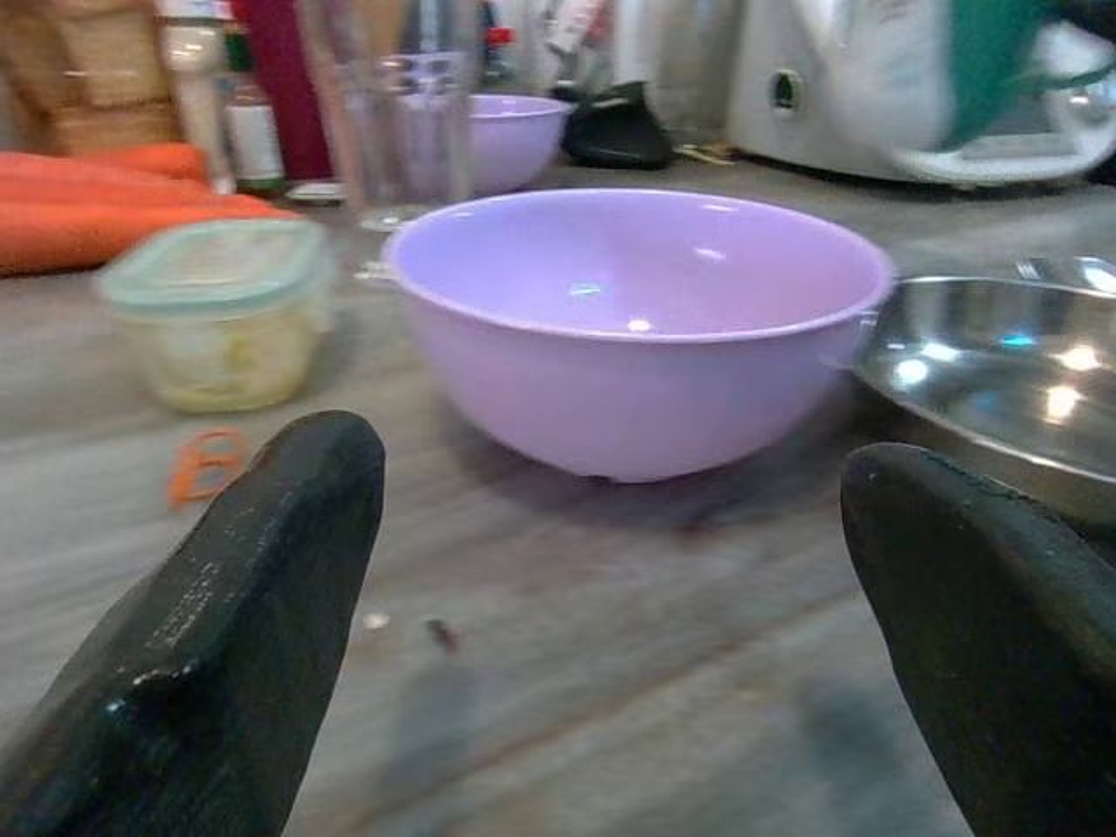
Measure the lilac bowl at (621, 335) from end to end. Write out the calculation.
True span ≈ 11.0 cm
Edges: (415, 335), (858, 335)
Span in the image = 858 − 415 = 443 px
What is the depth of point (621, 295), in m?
0.26
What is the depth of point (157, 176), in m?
0.40
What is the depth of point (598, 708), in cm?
13.7
